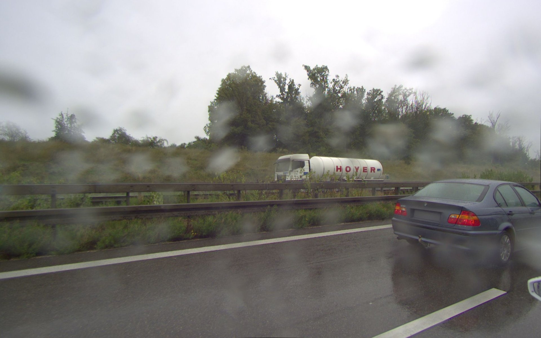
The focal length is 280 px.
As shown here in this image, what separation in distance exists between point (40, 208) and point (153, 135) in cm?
3404

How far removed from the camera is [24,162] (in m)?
25.7

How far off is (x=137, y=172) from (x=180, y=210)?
24909 millimetres

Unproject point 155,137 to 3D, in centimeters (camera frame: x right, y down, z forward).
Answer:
(-1600, -444, 3805)

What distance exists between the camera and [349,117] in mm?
77948

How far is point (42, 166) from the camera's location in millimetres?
25761

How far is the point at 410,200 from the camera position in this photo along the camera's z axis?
15.9 feet

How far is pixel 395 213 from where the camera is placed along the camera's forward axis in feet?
16.3

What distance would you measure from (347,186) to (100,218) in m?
7.67

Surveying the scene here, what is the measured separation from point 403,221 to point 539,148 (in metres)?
38.9

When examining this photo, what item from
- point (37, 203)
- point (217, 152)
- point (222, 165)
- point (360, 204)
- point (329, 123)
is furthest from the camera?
point (329, 123)

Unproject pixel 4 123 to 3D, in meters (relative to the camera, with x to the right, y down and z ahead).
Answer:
(-28.87, -4.89, 29.82)

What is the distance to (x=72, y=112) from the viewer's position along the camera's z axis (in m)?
53.4

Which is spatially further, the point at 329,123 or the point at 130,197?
the point at 329,123

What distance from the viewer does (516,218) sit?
493 cm

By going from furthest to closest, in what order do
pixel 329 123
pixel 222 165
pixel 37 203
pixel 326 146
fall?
pixel 329 123 > pixel 326 146 > pixel 222 165 > pixel 37 203

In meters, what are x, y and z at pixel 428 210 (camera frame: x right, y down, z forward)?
(2.61, 0.63, 4.64)

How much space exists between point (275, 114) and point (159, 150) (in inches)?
1081

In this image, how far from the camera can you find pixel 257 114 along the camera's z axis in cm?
5819

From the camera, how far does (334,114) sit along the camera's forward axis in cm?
7671

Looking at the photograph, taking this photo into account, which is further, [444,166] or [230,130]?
[444,166]

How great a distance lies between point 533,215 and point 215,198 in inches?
276

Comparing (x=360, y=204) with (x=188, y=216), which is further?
(x=360, y=204)
